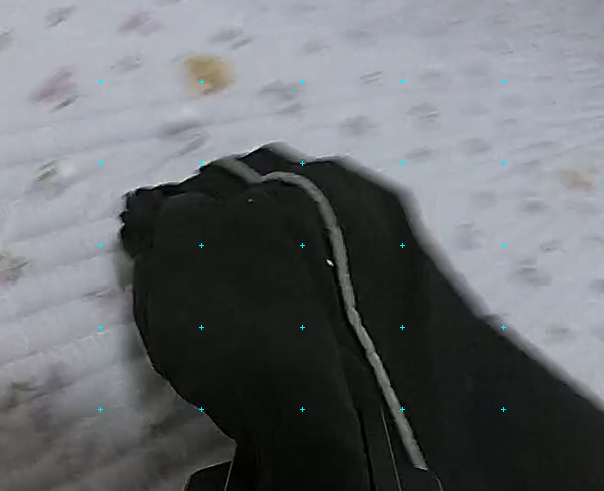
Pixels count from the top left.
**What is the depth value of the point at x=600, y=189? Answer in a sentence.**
Looking through the camera, the point at x=600, y=189 is about 21.1 centimeters away.

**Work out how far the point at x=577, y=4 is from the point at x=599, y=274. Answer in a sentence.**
The distance of the point at x=577, y=4 from the point at x=599, y=274 is about 35.3 centimeters.

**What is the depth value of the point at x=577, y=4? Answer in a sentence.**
The camera sees the point at x=577, y=4 at a depth of 41.5 centimeters.

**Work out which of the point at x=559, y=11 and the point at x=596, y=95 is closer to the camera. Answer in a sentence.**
The nearer to the camera, of the point at x=559, y=11 and the point at x=596, y=95, is the point at x=596, y=95.

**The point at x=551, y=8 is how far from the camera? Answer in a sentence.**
Relative to the camera, the point at x=551, y=8 sits at a depth of 36.7 centimeters.

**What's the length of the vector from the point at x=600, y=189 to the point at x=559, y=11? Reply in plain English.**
Straight-line distance, the point at x=600, y=189 to the point at x=559, y=11: 23.4 centimeters.

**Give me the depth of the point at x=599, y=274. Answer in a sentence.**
The depth at the point at x=599, y=274 is 17.2 centimeters.

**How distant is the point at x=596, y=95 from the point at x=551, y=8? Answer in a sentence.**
The distance of the point at x=551, y=8 from the point at x=596, y=95 is about 12.4 centimeters.

